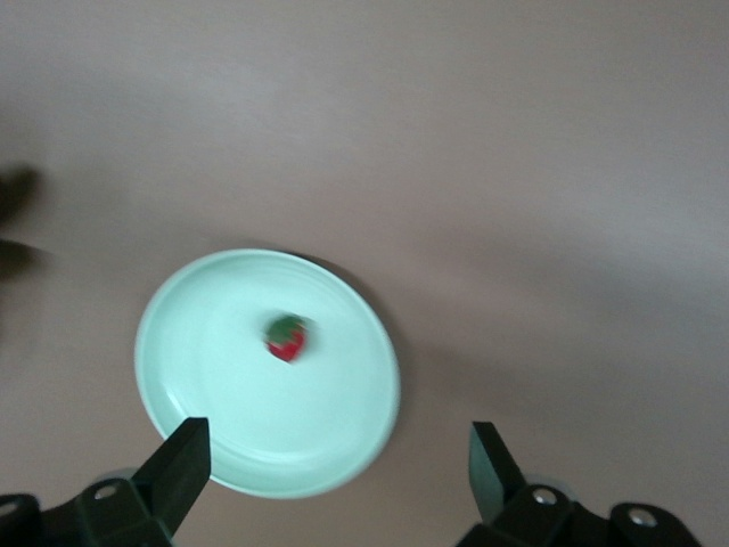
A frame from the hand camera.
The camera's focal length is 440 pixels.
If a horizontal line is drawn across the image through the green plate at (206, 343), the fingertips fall below it.
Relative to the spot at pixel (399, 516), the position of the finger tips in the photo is higher.
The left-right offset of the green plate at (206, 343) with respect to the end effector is 11.8cm to the left.
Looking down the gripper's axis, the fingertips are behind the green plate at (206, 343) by 18.6cm.
